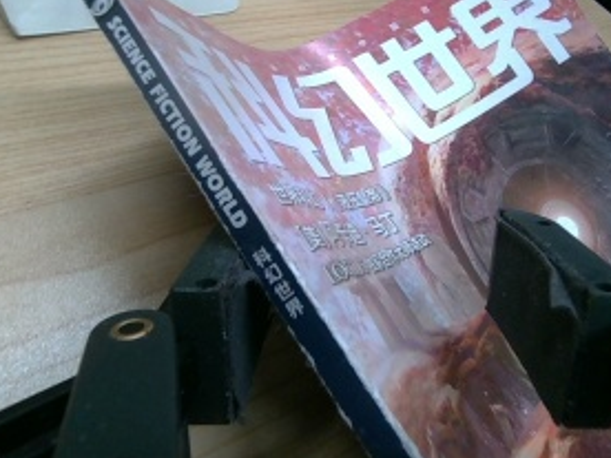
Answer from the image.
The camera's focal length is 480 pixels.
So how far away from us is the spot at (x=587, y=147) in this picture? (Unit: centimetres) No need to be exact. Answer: 16
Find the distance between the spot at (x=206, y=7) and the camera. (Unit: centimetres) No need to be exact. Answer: 18
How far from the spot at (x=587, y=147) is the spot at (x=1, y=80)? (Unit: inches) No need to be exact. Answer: 7
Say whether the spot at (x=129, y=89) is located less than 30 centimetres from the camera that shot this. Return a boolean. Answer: true
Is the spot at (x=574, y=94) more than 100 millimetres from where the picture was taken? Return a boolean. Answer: true
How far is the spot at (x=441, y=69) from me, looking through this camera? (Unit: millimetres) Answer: 162
